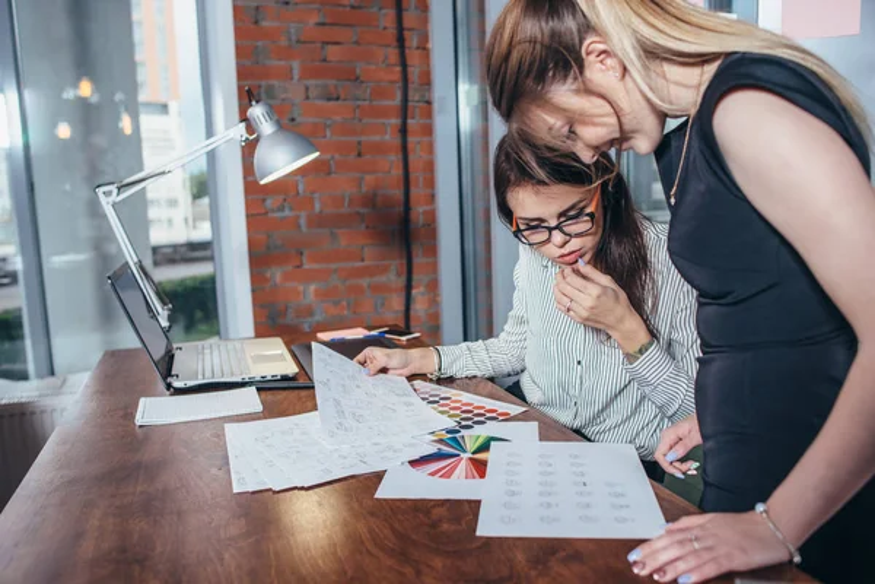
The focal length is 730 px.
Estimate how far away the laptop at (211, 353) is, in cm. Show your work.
Opposite edges: (107, 280), (298, 372)
Real size ~ 44.3 cm
Size in pixels = sqrt((298 - 107)**2 + (372 - 280)**2) = 212 px
Distance = focal length * real size / size in pixels = 730 * 44.3 / 212 = 152.5 cm
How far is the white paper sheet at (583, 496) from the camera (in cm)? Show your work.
Opposite edges: (477, 516), (665, 520)
Real size ~ 21.0 cm
Size in pixels = sqrt((665 - 477)**2 + (520 - 516)**2) = 188 px
Distance = focal length * real size / size in pixels = 730 * 21.0 / 188 = 81.5 cm
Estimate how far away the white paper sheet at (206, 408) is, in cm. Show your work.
Opposite edges: (135, 413), (261, 401)
Real size ~ 21.8 cm
Size in pixels = sqrt((261 - 135)**2 + (413 - 401)**2) = 127 px
Distance = focal length * real size / size in pixels = 730 * 21.8 / 127 = 125.3 cm
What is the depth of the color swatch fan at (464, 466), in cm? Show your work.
Opposite edges: (375, 493), (538, 441)
Real size ~ 21.6 cm
Size in pixels = sqrt((538 - 375)**2 + (493 - 441)**2) = 171 px
Distance = focal length * real size / size in pixels = 730 * 21.6 / 171 = 92.2 cm
